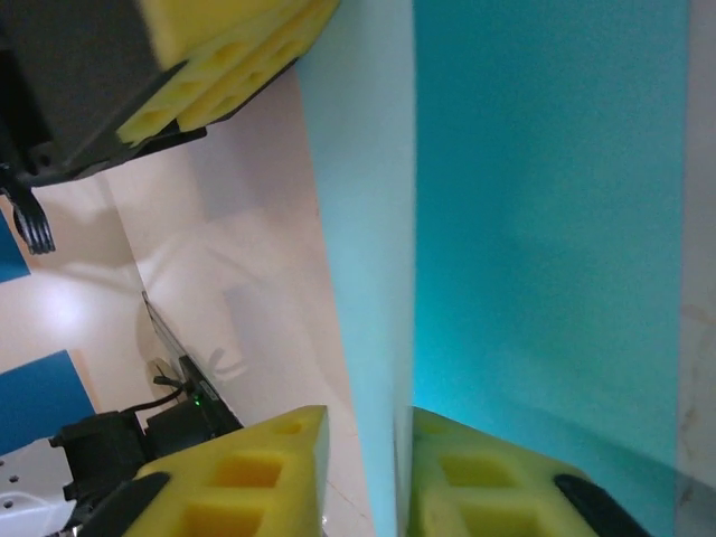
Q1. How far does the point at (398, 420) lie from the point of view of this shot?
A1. 0.084 m

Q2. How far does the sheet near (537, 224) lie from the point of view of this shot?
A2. 0.081 m

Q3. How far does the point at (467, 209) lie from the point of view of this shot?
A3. 0.094 m

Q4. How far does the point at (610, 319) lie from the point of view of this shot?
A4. 0.076 m

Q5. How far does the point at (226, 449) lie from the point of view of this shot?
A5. 0.071 m

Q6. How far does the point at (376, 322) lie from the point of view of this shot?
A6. 0.140 m

